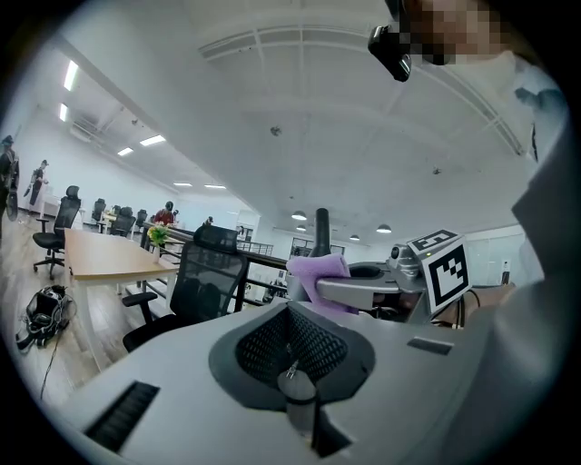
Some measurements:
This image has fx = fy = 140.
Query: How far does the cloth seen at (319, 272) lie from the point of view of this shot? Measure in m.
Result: Roughly 0.171 m from the viewpoint.
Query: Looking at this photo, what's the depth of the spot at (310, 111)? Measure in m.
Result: 1.941 m, roughly.
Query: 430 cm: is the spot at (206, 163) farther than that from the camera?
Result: No
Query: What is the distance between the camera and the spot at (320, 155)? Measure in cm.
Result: It's roughly 293.7 cm from the lens.
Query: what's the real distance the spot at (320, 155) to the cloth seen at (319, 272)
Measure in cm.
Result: My estimate is 340.2 cm.
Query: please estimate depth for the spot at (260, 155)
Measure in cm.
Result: Depth: 319.7 cm.
